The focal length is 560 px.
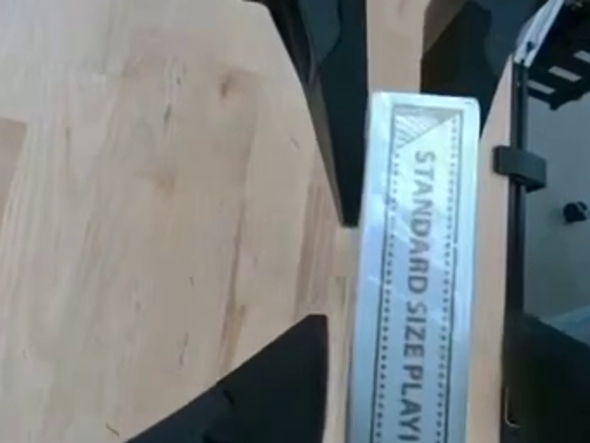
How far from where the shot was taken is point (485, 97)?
0.128m

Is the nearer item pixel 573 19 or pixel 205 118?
pixel 205 118

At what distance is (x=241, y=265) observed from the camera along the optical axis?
0.391 m

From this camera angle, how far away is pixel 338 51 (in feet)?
0.415

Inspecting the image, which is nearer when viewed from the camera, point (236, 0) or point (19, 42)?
point (19, 42)

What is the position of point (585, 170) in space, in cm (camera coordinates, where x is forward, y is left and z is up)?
(164.6, -90.0, 15.9)

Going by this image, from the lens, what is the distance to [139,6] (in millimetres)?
407

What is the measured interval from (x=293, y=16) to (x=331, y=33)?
11 mm

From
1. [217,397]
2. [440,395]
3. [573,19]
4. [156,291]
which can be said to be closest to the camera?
[217,397]

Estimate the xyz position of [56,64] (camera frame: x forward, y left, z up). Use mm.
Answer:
(380, 152, 100)

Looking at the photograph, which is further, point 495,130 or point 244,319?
point 495,130

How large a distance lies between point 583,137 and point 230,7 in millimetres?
1571

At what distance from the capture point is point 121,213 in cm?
37.3

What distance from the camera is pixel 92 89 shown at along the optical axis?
0.384m

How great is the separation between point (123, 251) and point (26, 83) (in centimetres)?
12.1

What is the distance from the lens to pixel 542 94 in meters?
0.729

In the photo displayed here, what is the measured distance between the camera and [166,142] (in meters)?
0.393

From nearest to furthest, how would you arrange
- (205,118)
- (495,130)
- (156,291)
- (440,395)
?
(440,395) < (156,291) < (205,118) < (495,130)

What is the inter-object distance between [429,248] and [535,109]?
5.647 ft

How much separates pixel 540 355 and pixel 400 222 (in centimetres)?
3.1

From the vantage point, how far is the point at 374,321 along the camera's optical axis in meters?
0.095

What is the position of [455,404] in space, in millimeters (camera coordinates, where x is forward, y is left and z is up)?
(92, -27, -31)

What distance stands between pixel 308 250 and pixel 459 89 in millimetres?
286
